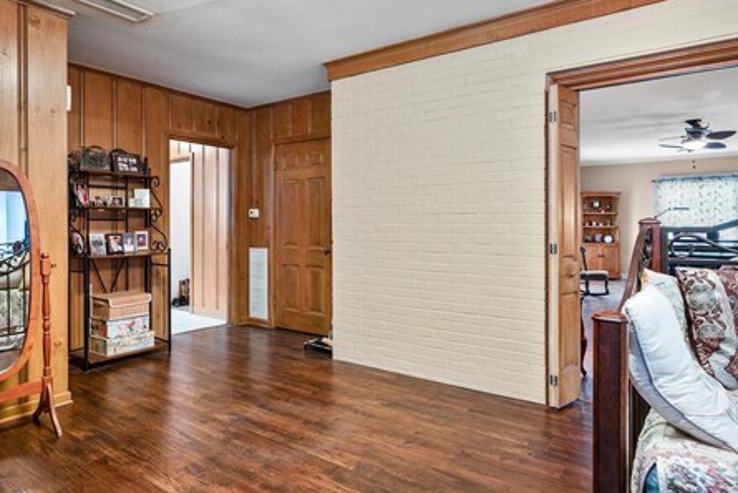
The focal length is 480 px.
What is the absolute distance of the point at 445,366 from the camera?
381cm

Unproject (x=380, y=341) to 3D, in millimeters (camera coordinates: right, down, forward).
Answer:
(87, 811, 4182)

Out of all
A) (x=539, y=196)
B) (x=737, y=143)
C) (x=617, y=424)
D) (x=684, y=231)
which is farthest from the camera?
(x=737, y=143)

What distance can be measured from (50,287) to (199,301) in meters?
3.50

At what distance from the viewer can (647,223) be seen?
231 centimetres

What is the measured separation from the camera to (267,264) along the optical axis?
5814mm

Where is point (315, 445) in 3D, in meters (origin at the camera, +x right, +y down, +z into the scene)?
(-0.31, 1.11, 2.72)

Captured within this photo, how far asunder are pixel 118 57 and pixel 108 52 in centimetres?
12

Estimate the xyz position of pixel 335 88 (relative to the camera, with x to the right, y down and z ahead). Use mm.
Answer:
(-318, -1465, 4351)

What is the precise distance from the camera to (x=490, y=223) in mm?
3570

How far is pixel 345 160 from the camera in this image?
432 cm

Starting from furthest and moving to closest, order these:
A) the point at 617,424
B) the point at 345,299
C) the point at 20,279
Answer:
the point at 345,299 → the point at 20,279 → the point at 617,424

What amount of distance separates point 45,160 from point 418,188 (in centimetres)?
270

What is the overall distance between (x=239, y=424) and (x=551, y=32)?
3.28 m

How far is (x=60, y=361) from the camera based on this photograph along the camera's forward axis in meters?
3.21

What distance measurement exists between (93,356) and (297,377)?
6.24ft

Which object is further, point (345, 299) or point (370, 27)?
point (345, 299)

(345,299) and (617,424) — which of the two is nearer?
(617,424)

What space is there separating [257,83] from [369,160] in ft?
5.41

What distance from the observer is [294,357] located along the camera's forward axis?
4528mm

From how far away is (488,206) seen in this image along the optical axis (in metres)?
3.57

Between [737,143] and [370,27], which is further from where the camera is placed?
[737,143]

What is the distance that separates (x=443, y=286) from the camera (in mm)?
3797
